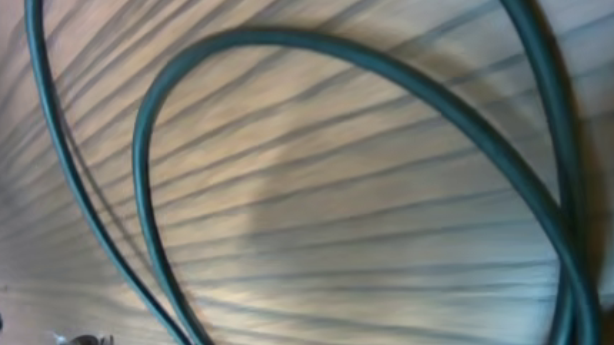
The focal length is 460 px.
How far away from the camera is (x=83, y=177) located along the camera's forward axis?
17.9 centimetres

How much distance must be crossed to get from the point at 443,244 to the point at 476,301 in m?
0.015

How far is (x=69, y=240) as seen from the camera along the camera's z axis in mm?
208

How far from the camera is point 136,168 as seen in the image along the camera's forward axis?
15.3cm

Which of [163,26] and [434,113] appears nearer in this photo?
[434,113]

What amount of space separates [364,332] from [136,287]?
0.102 m

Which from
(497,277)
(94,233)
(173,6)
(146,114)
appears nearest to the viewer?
(497,277)

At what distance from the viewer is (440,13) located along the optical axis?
0.271 ft

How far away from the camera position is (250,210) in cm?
13.2

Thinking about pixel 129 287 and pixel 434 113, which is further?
pixel 129 287

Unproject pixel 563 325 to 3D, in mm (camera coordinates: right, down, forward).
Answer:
(52, 31, 87)

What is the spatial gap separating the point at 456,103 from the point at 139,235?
0.129m

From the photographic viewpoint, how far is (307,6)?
0.098 m

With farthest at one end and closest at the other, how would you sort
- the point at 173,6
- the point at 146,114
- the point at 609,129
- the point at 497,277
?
the point at 146,114 > the point at 173,6 > the point at 497,277 > the point at 609,129

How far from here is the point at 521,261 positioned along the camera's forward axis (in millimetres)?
90

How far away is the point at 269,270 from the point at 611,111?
0.320 ft

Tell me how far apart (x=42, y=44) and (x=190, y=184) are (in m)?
0.069

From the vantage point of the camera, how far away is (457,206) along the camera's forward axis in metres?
0.094

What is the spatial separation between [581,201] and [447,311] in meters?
0.042

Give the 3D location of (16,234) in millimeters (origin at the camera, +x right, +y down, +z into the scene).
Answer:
(-144, 31, 241)

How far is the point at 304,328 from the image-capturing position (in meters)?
0.138

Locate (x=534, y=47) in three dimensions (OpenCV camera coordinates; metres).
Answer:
(0.038, -0.021, 0.075)

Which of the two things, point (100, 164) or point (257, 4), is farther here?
point (100, 164)
